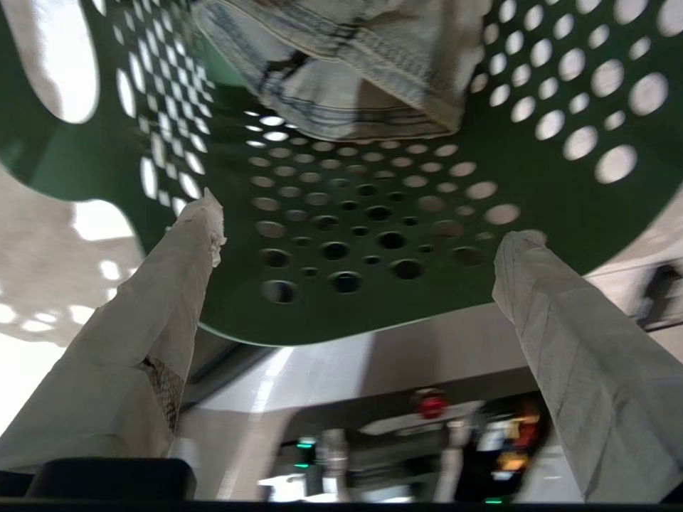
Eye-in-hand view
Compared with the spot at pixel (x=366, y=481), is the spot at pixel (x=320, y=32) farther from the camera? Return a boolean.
false
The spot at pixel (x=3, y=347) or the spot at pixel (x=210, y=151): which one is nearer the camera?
the spot at pixel (x=210, y=151)
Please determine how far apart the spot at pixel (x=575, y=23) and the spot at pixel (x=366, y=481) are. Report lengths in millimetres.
523 millimeters
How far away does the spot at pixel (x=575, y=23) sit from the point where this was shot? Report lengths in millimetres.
293 millimeters
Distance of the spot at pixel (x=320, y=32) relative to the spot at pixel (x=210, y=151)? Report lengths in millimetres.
120 millimeters
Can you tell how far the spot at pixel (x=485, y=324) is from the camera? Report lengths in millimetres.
376 millimeters
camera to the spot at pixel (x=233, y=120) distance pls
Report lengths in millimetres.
413 millimeters
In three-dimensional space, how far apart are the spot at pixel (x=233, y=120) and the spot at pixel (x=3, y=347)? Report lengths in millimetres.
459 millimeters
